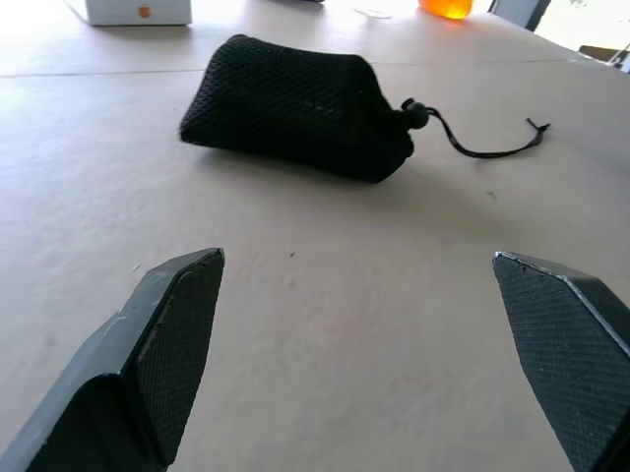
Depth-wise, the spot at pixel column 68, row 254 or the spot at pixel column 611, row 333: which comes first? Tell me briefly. The spot at pixel column 611, row 333 is the nearer one.
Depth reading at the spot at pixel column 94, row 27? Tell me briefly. Approximately 34.1cm.
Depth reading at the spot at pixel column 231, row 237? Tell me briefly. I'd estimate 18.8cm.
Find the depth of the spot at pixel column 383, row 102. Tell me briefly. Somewhere near 23.3cm.
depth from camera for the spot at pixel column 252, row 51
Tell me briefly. 22.7cm.
